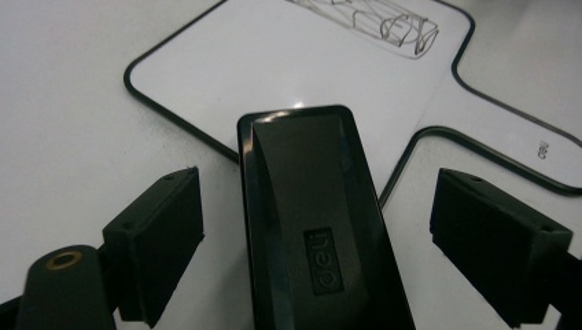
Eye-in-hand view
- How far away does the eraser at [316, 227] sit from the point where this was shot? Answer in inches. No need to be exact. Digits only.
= 4
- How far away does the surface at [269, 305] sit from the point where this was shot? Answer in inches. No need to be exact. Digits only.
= 4
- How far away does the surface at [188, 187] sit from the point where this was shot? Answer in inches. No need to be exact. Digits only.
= 3
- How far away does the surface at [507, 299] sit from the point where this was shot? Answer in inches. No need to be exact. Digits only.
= 3
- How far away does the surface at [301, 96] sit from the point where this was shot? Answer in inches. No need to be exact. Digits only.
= 7
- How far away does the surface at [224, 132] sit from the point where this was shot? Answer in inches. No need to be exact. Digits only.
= 6
